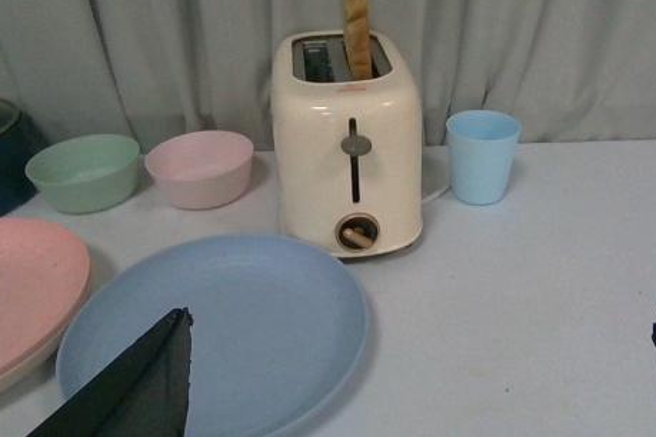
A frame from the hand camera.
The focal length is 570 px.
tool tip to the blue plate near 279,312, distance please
Approximately 390 millimeters
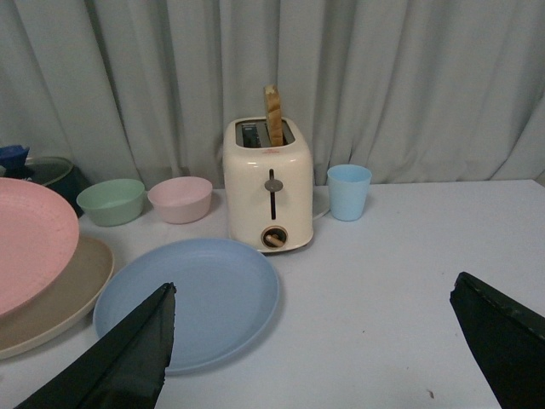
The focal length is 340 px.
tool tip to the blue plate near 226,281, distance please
Approximately 396 millimeters
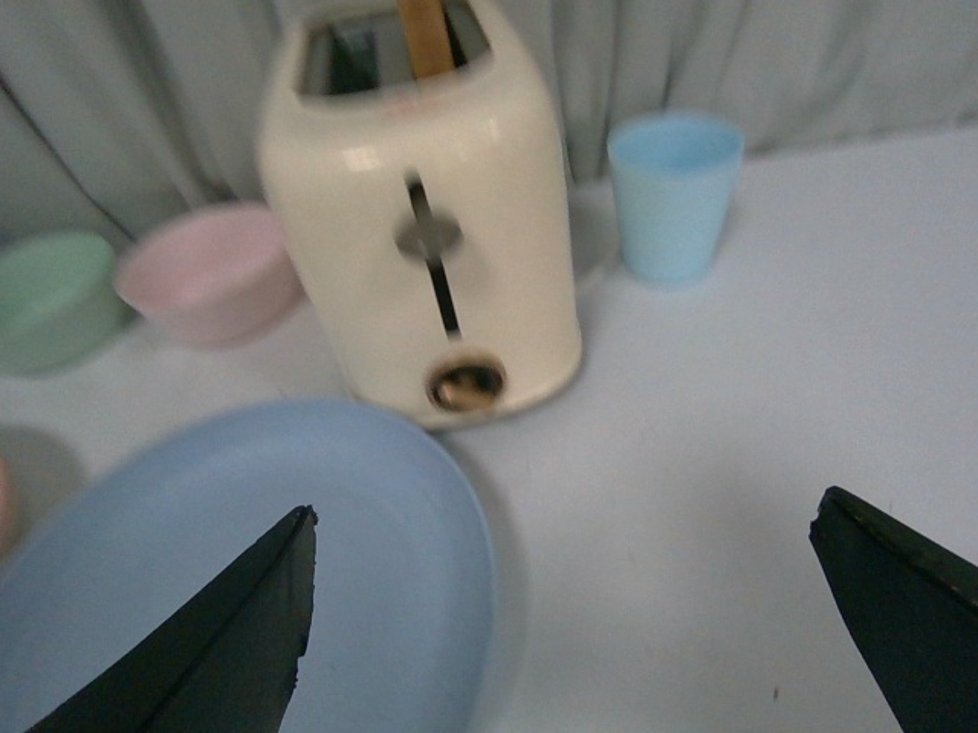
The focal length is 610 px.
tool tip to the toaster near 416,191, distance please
Approximately 173 millimeters
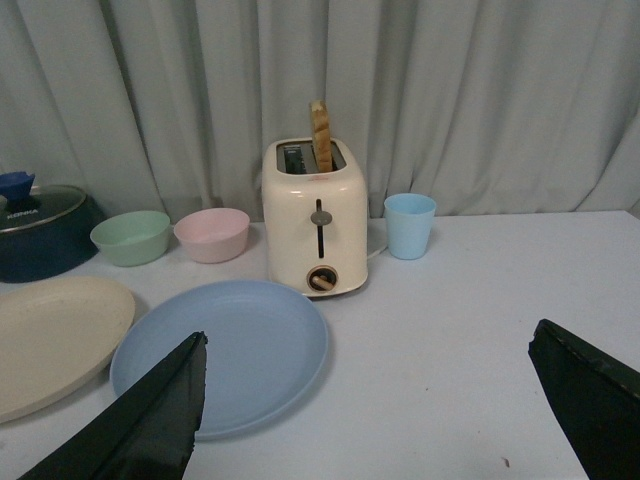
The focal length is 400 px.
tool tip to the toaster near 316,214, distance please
Approximately 356 millimeters
